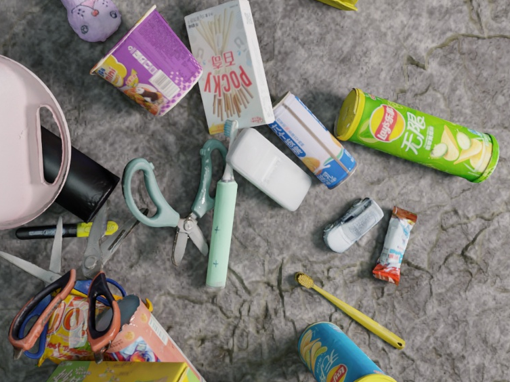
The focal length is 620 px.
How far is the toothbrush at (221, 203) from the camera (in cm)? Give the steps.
Edge pixels: (234, 120), (215, 289)
Real span across the line of sight: about 21.8 cm
Apparent span = sqrt((234 - 215)^2 + (289 - 120)^2) = 170 px
Depth = focal length * real span / apparent span = 620 * 21.8 / 170 = 79.5 cm
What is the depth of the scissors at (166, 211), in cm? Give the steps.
Edge pixels: (207, 141), (207, 254)
Real span across the line of sight: about 14.1 cm
Apparent span = 254 - 141 = 113 px
Depth = focal length * real span / apparent span = 620 * 14.1 / 113 = 77.4 cm
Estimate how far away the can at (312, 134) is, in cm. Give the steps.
Edge pixels: (276, 104), (346, 179)
Real span across the line of sight: about 13.6 cm
Apparent span = sqrt((346 - 276)^2 + (179 - 104)^2) = 103 px
Depth = focal length * real span / apparent span = 620 * 13.6 / 103 = 81.9 cm
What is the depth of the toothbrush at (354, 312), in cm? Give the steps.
Edge pixels: (295, 274), (404, 347)
Real span across the line of sight: about 18.2 cm
Apparent span = sqrt((404 - 295)^2 + (347 - 274)^2) = 131 px
Depth = focal length * real span / apparent span = 620 * 18.2 / 131 = 86.1 cm
